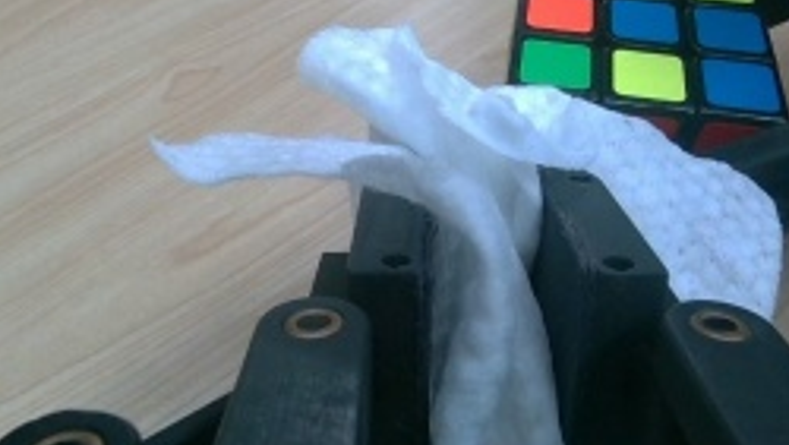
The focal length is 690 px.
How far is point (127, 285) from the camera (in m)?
0.17
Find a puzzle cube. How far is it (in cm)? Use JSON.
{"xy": [642, 36], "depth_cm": 14.7}
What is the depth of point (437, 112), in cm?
9.2
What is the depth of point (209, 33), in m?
0.24
